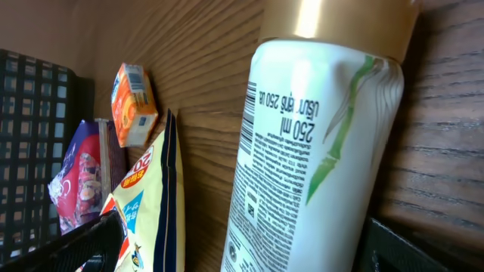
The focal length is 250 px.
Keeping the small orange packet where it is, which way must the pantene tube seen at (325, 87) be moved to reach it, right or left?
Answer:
left
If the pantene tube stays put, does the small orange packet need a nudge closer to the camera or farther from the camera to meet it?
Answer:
closer
